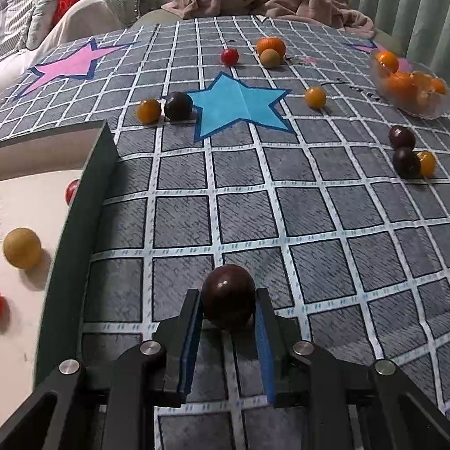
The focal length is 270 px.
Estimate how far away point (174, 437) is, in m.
0.10
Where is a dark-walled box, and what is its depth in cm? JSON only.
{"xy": [80, 230], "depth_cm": 13.6}
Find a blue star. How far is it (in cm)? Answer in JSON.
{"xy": [238, 104], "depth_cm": 24.2}
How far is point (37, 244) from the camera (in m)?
0.13
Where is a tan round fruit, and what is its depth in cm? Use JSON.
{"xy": [21, 248], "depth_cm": 12.4}
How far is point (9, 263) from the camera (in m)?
0.12
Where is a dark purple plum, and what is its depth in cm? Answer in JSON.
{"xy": [229, 295], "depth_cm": 11.0}
